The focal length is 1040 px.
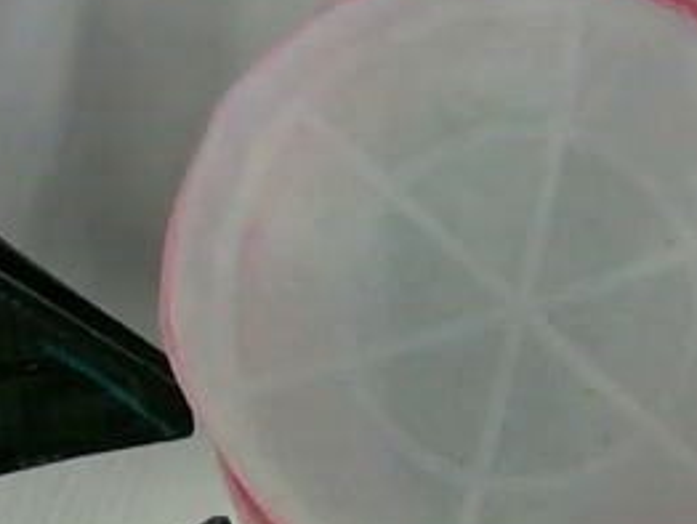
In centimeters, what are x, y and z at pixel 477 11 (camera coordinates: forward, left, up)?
(24.9, -3.1, 5.8)

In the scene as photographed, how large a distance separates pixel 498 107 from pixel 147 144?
6.25 inches

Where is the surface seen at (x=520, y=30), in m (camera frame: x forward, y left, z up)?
(0.248, -0.041, 0.054)

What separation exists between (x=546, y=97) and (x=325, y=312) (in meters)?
0.07

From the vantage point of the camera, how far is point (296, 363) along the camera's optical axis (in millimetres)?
253

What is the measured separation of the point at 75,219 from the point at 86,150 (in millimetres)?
24

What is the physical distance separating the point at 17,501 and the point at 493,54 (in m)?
0.23

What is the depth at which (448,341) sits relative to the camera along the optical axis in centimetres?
25.2

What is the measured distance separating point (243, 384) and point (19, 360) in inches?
2.12

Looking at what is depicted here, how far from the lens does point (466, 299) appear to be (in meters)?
0.25

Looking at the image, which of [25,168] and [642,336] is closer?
[642,336]

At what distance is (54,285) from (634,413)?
158 millimetres

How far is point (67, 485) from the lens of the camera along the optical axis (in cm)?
36.4

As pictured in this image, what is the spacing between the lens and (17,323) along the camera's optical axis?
0.26m

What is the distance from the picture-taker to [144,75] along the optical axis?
0.38 metres

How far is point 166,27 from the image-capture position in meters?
0.38

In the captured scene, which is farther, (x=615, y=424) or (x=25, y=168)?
(x=25, y=168)

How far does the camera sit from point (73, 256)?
375 millimetres

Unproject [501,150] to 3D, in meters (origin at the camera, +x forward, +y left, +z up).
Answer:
(0.252, -0.037, 0.026)

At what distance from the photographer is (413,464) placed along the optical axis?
0.25 m
